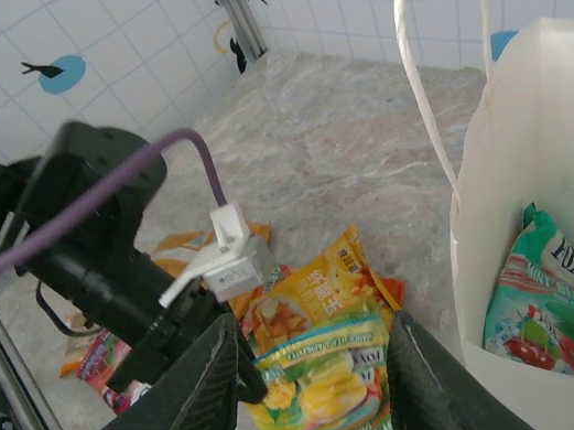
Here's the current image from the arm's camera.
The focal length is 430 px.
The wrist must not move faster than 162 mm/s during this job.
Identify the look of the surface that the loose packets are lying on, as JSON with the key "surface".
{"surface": "grey marble-patterned surface"}
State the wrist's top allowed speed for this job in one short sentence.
The wrist's top allowed speed is 162 mm/s.
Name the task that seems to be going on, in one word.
Bagging
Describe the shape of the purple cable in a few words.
long, thin and curved
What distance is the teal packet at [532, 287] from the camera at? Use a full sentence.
The camera sees the teal packet at [532, 287] at a depth of 32.3 cm.
